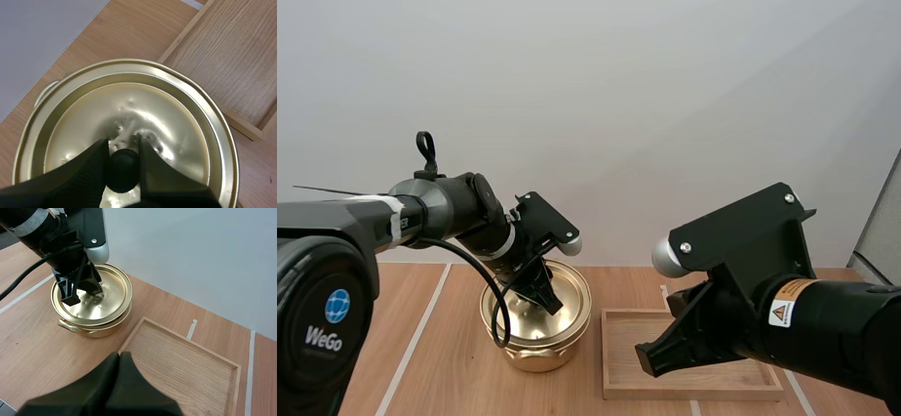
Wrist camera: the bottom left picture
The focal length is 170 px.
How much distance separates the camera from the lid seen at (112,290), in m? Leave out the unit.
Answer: 0.379
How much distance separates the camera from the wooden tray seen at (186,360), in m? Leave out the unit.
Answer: 0.391
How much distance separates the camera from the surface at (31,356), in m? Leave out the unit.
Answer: 0.355
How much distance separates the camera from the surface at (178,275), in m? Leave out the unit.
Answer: 0.475
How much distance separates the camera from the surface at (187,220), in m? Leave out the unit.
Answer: 0.367
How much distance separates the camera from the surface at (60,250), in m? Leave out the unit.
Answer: 0.209
